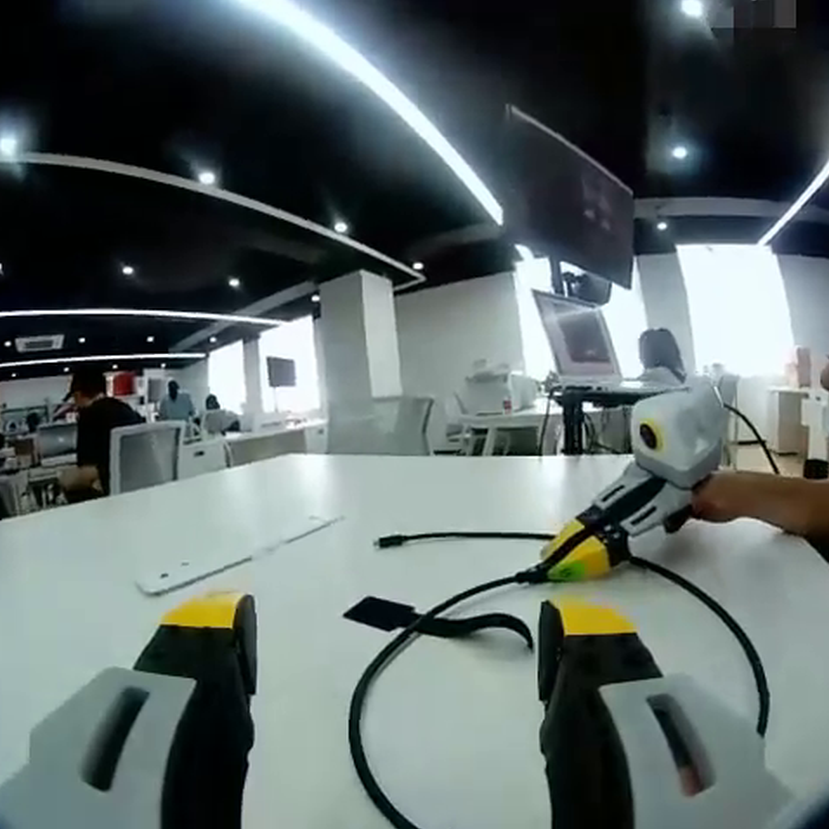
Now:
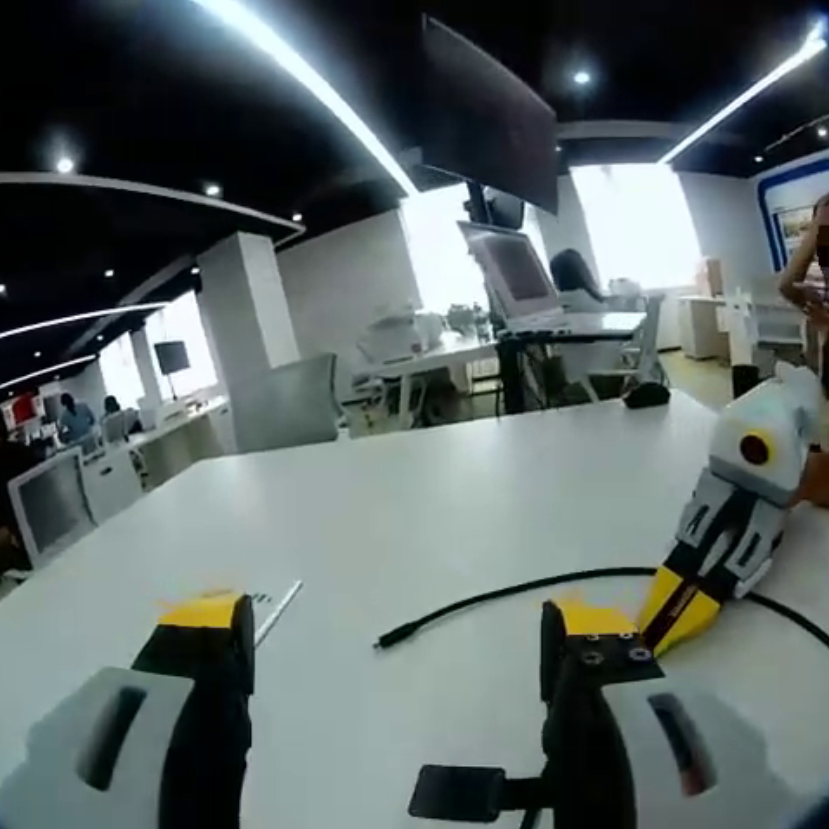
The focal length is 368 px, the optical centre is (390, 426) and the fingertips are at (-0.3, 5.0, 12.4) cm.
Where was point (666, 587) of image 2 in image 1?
[569, 533]
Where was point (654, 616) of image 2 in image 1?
[558, 550]
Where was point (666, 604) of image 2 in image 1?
[568, 543]
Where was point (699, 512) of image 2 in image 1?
[616, 488]
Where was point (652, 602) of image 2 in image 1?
[560, 541]
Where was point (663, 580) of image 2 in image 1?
[569, 528]
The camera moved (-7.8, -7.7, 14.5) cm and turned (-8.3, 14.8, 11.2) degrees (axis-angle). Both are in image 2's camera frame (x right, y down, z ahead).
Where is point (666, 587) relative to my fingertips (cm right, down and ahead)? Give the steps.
In image 1: (569, 533)
Lens distortion: too large to triangulate
Estimated depth ≈ 16.2 cm
Right of the camera ≈ 17.0 cm
Down from the camera ≈ 9.9 cm
Offset = (right, down, depth) − fingertips = (17.0, 9.9, 16.2) − (-0.3, 5.0, 12.4) = (17.3, 4.9, 3.8) cm
Would the fingertips close on that exact spot? no
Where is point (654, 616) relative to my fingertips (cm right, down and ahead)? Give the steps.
In image 1: (558, 550)
Lens distortion: too large to triangulate
Estimated depth ≈ 15.6 cm
Right of the camera ≈ 15.9 cm
Down from the camera ≈ 11.5 cm
Offset = (right, down, depth) − fingertips = (15.9, 11.5, 15.6) − (-0.3, 5.0, 12.4) = (16.2, 6.5, 3.2) cm
Would the fingertips close on that exact spot? no
